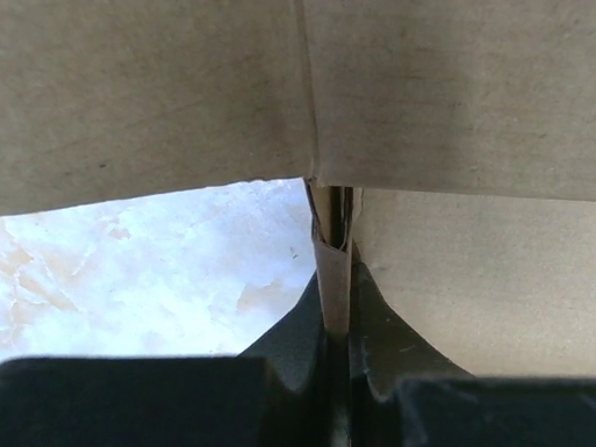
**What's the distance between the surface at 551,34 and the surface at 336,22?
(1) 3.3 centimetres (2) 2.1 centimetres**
1

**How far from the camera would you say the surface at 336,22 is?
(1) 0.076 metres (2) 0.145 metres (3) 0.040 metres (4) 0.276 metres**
1

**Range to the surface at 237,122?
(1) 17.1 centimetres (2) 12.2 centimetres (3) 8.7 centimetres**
3

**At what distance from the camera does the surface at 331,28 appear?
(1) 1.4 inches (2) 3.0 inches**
2

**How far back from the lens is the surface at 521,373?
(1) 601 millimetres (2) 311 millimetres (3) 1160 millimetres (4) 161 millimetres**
4

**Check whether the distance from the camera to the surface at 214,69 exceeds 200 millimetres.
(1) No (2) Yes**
1

